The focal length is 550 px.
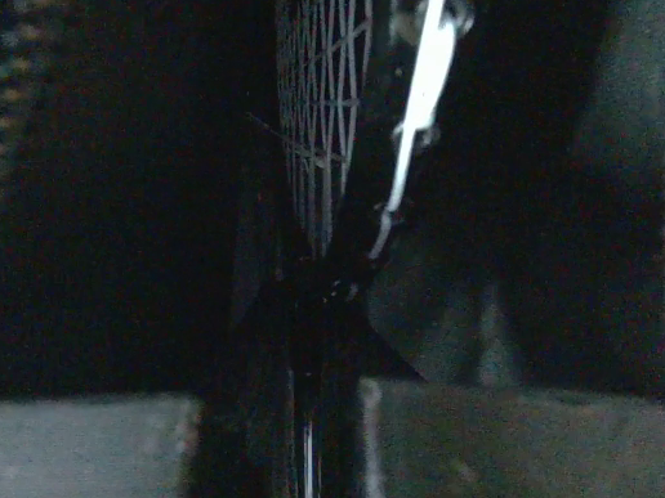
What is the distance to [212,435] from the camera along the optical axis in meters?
0.042

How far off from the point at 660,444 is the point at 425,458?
0.014m

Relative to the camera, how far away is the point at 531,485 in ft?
0.104

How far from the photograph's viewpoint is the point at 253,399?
0.244ft

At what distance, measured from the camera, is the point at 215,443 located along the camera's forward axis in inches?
1.72

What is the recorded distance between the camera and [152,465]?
1.33 inches

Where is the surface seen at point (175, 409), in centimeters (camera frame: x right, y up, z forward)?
(-1.1, -1.1, 3.7)

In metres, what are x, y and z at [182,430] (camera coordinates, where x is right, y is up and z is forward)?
(-0.010, -0.012, 0.038)

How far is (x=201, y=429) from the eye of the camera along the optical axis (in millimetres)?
41

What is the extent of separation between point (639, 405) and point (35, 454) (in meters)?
0.036

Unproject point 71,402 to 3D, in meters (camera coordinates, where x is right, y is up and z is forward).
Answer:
(-0.016, -0.009, 0.034)

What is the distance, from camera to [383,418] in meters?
0.036

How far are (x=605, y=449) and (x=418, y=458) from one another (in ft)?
0.035

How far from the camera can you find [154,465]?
0.111 ft

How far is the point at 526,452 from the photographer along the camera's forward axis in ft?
0.107
